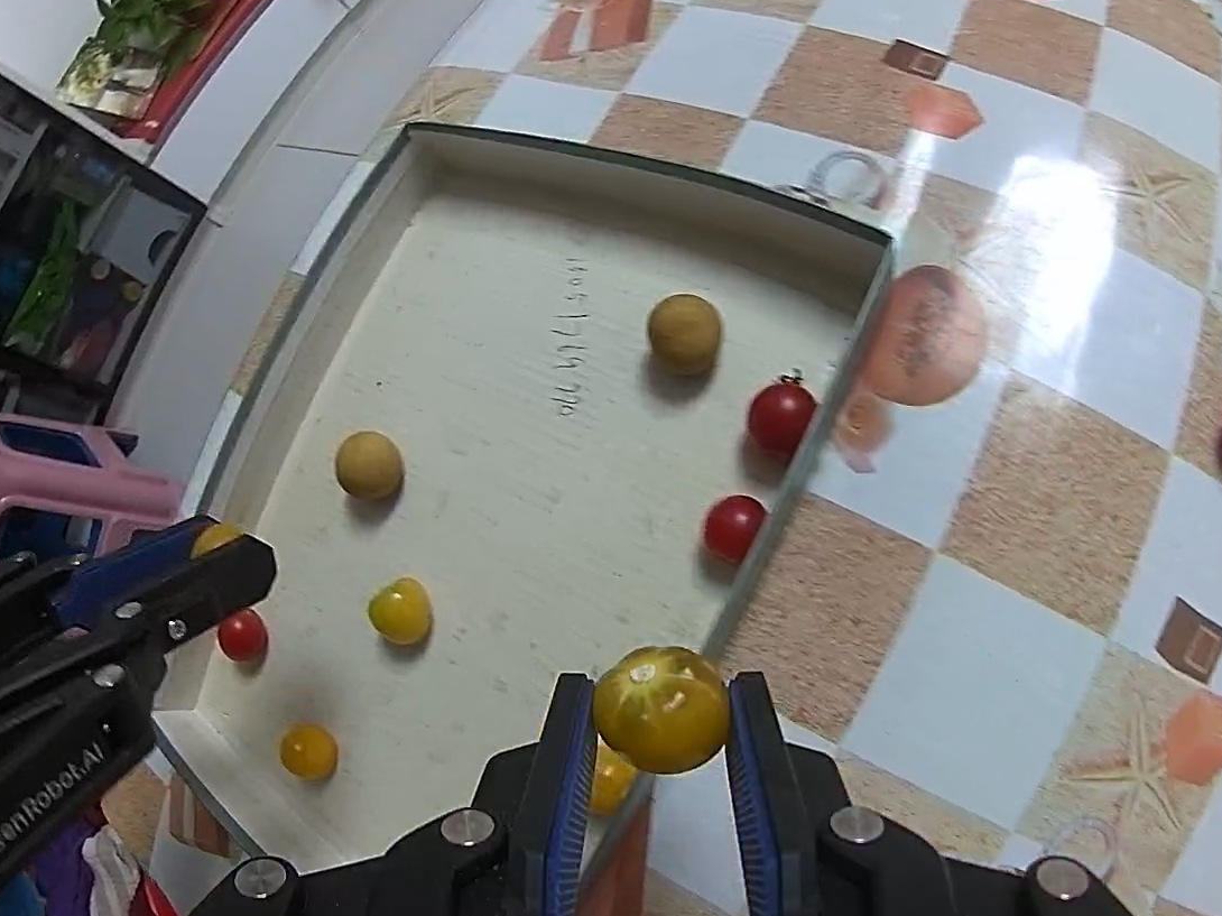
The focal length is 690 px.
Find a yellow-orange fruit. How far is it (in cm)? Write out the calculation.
Position in the image: (662, 706)
Endpoints: (592, 711), (729, 711)
Span in pixels = 729 - 592 = 137 px
Physical span ≈ 2.2 cm
Depth = focal length · physical span / span in pixels = 690 · 2.2 / 137 = 11.1 cm
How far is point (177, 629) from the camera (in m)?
0.136
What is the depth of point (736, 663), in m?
0.210
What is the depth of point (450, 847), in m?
0.069
